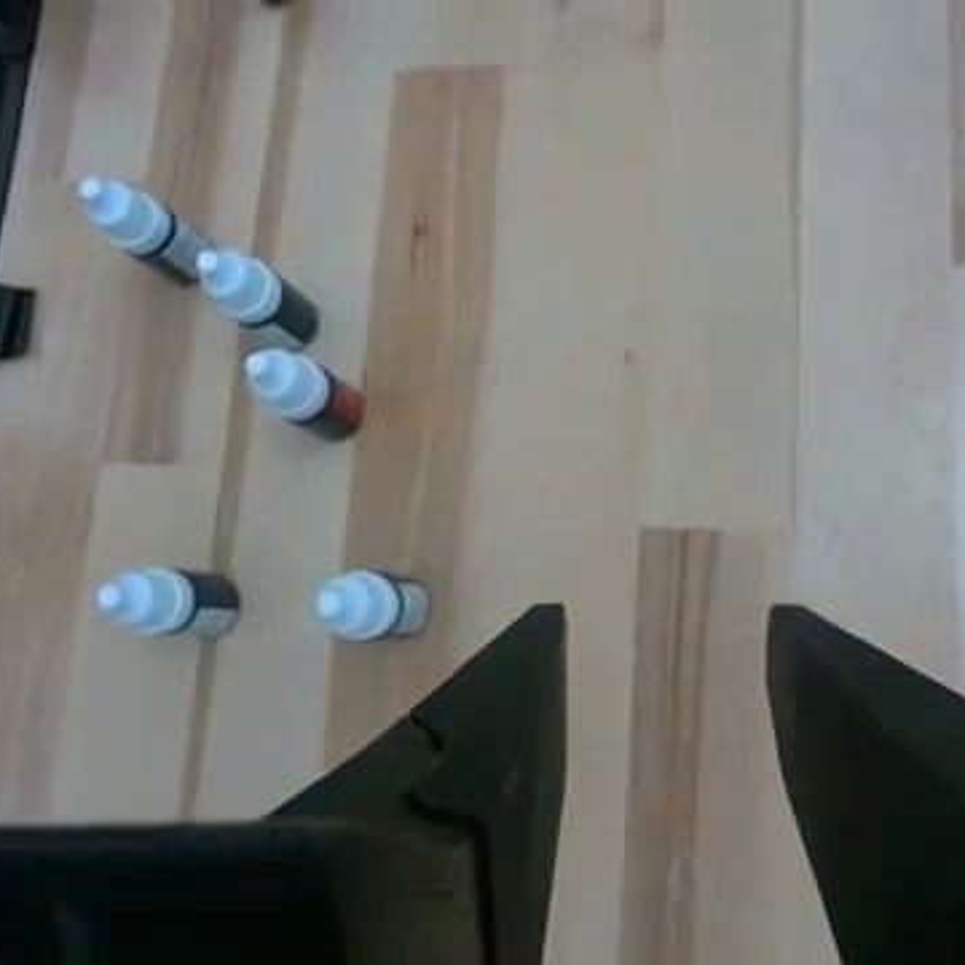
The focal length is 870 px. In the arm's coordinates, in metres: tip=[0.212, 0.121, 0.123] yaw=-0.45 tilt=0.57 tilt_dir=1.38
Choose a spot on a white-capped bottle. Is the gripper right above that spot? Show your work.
White-capped bottle: at (162, 601)
Spot straight below the gripper: (701, 644)
Error right in the picture ≈ -0.143 m
Error up in the picture ≈ 0.010 m
Picture right, in the arm's axes = (cos(yaw), sin(yaw)) = (cos(-0.45), sin(-0.45)) = (0.900, -0.435)
Picture up, in the arm's axes = (-sin(yaw), cos(yaw)) = (0.435, 0.900)
Move = error right × picture right + error up × picture up = -0.143 × (0.900, -0.435) + 0.010 × (0.435, 0.900) = (-0.124, 0.071) m
New position = tip + move = (0.212, 0.121) + (-0.124, 0.071) = (0.088, 0.192) m
Distance to move = √((-0.124)² + 0.071²) = 0.143 m
Lined up (within 0.02 m)? 0.143 ≥ 0.02, so no
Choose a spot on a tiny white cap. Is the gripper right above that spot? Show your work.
Tiny white cap: at (288, 376)
Spot straight below the gripper: (701, 644)
Error right in the picture ≈ -0.107 m
Error up in the picture ≈ 0.069 m
Picture right, in the arm's axes = (cos(yaw), sin(yaw)) = (cos(-0.45), sin(-0.45)) = (0.900, -0.435)
Picture up, in the arm's axes = (-sin(yaw), cos(yaw)) = (0.435, 0.900)
Move = error right × picture right + error up × picture up = -0.107 × (0.900, -0.435) + 0.069 × (0.435, 0.900) = (-0.066, 0.109) m
New position = tip + move = (0.212, 0.121) + (-0.066, 0.109) = (0.146, 0.230) m
Distance to move = √((-0.066)² + 0.109²) = 0.127 m
Lined up (within 0.02 m)? 0.127 ≥ 0.02, so no
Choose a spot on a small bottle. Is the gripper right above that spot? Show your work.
Small bottle: at (371, 604)
Spot straight below the gripper: (701, 644)
Error right in the picture ≈ -0.081 m
Error up in the picture ≈ 0.010 m
Picture right, in the arm's axes = (cos(yaw), sin(yaw)) = (cos(-0.45), sin(-0.45)) = (0.900, -0.435)
Picture up, in the arm's axes = (-sin(yaw), cos(yaw)) = (0.435, 0.900)
Move = error right × picture right + error up × picture up = -0.081 × (0.900, -0.435) + 0.010 × (0.435, 0.900) = (-0.069, 0.044) m
New position = tip + move = (0.212, 0.121) + (-0.069, 0.044) = (0.143, 0.165) m
Distance to move = √((-0.069)² + 0.044²) = 0.082 m
Lined up (within 0.02 m)? 0.082 ≥ 0.02, so no
